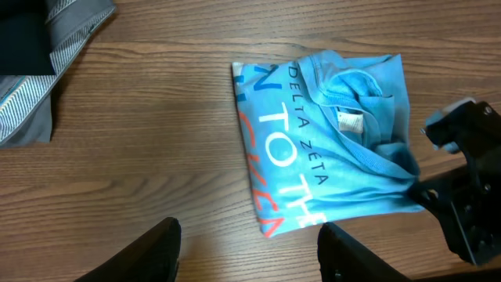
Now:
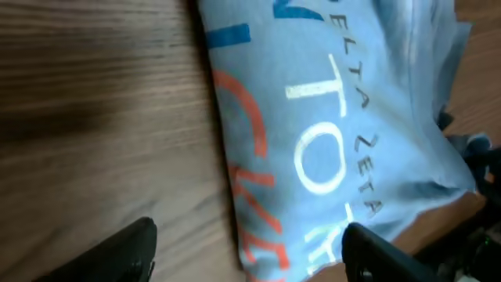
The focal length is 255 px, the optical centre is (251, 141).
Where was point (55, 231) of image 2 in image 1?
[219, 175]
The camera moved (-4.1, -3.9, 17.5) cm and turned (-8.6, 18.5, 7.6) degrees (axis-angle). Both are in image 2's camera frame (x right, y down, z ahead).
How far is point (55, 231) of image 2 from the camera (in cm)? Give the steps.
In image 1: (219, 175)
Lens distortion: small
Without the rotation = (219, 175) rotated by (8.6, -18.5, -7.6) degrees = (132, 148)
Disparity in y = 148 - 231 = -83 px
Pixels from centre = 148 - 141 = 7 px
Depth = (focal length * move down - pixels from centre * move ahead) / disparity = (255 * (-3.9) - 7 * 17.5) / (-83) = (-994.5 - 122.5) / (-83) = -1117 / (-83) = 13.5 cm
